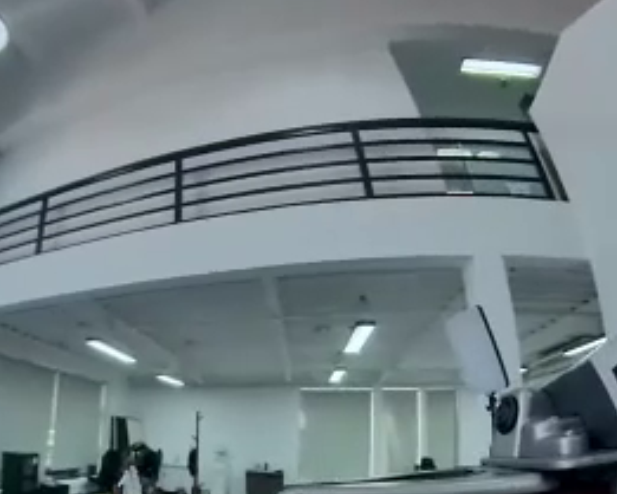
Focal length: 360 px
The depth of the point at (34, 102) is 3.64 meters.
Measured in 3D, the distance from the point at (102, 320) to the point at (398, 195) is 3.06 meters.
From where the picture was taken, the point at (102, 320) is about 3.46 meters away.
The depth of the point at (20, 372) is 3.66 meters.
